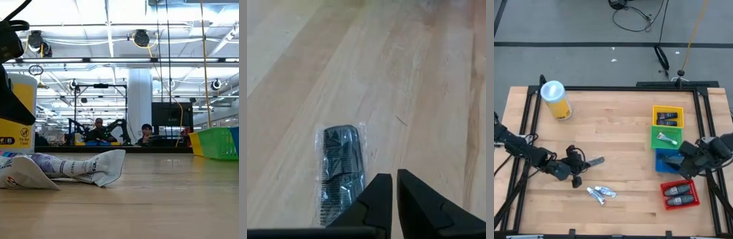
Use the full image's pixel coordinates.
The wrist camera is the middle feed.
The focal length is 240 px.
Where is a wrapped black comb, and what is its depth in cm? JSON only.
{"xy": [342, 167], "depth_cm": 17.4}
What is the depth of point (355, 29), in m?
0.27
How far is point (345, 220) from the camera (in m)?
0.06
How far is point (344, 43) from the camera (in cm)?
25.5
